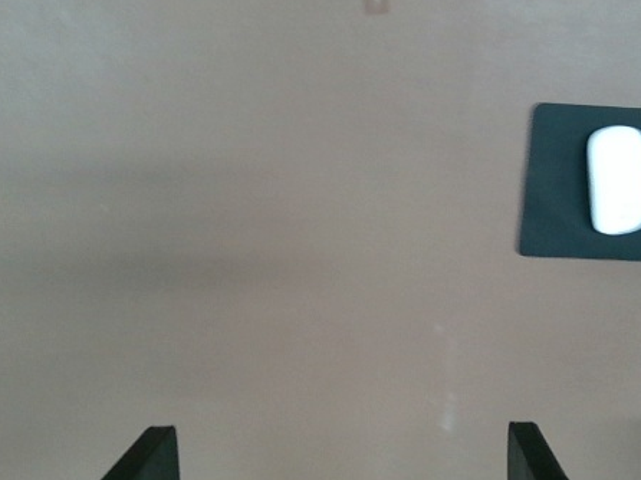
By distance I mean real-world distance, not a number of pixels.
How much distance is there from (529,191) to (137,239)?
1.345 ft

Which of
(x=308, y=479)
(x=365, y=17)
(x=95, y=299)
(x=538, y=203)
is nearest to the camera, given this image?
(x=365, y=17)

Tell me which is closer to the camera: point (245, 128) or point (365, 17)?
point (365, 17)

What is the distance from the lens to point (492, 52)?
52.1 cm

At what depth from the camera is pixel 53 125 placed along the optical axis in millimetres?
574

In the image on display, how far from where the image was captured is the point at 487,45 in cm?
52.0

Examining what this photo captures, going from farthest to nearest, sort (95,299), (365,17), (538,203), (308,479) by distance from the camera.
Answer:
(308,479)
(95,299)
(538,203)
(365,17)

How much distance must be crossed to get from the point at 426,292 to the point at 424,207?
0.093 metres

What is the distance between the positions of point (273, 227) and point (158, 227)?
118mm

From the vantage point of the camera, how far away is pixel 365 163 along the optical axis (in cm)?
56.1

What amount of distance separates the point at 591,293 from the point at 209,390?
0.436 meters

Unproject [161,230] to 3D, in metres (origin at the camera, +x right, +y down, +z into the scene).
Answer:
(-0.162, -0.010, 0.596)

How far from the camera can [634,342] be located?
23.32 inches

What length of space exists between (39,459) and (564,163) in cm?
67.3

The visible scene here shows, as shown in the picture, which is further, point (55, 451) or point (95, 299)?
point (55, 451)

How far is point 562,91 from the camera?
20.71 inches

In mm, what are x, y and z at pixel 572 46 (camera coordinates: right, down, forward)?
(246, -189, 514)

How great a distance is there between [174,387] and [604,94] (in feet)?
1.819

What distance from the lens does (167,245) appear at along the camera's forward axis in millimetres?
600

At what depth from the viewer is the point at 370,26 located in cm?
52.5

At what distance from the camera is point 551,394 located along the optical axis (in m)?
0.616

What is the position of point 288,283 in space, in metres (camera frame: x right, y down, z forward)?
(-0.033, 0.046, 0.602)

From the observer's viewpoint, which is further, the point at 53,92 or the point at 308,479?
the point at 308,479
